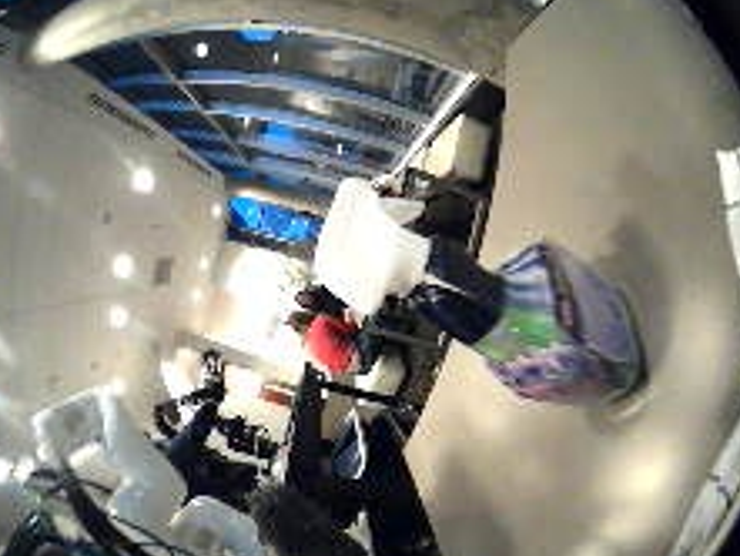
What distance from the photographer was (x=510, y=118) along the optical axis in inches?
16.78

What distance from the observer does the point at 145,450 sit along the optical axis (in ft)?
0.828

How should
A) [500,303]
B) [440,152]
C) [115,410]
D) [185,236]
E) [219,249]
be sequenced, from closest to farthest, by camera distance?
[500,303] < [115,410] < [440,152] < [185,236] < [219,249]

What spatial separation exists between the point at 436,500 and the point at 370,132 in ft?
13.135

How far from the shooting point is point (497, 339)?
0.130 m

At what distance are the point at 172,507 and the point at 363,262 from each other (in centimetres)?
46.5

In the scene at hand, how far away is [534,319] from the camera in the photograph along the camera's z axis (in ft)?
0.406

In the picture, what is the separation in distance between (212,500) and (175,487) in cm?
8.9

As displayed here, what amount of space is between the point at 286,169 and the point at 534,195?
18.267 feet

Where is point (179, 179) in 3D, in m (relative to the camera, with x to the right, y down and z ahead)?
(-3.645, -2.046, 3.958)

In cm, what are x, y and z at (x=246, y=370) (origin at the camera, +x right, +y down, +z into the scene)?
(-290.5, 218.4, 532.0)

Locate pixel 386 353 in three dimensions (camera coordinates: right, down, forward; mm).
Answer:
(152, 633, 2101)

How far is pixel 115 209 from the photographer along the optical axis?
2.578 m

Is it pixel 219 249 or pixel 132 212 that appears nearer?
pixel 132 212

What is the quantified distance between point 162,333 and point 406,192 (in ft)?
18.144

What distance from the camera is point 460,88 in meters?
1.751

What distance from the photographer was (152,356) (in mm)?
3830

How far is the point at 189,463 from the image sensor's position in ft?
2.181

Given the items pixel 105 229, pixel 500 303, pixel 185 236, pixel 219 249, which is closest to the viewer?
pixel 500 303

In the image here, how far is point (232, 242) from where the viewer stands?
6063 millimetres

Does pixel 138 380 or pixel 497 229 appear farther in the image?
pixel 138 380

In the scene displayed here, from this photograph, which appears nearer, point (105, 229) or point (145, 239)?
point (105, 229)

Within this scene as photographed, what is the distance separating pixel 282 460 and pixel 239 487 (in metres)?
0.363
